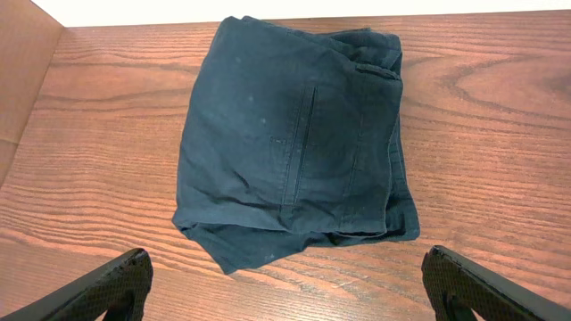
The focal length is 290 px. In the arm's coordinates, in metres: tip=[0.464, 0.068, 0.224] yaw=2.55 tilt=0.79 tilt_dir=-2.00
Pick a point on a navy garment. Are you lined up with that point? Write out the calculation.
Navy garment: at (292, 176)
Where the gripper would land, going straight down: (321, 259)
Gap right in the image ≈ -0.028 m
Gap up in the image ≈ 0.086 m
Image right, in the arm's axes = (cos(yaw), sin(yaw)) = (cos(2.55), sin(2.55)) = (-0.830, 0.558)
Image up, in the arm's axes = (-sin(yaw), cos(yaw)) = (-0.558, -0.830)
Move = gap right × image right + gap up × image up = -0.028 × (-0.830, 0.558) + 0.086 × (-0.558, -0.830) = (-0.025, -0.087) m
Goal = tip + move = (0.464, 0.068) + (-0.025, -0.087) = (0.439, -0.019) m
Distance to move = √((-0.025)² + (-0.087)²) = 0.091 m
Lined up (within 0.02 m)? 0.091 ≥ 0.02, so no
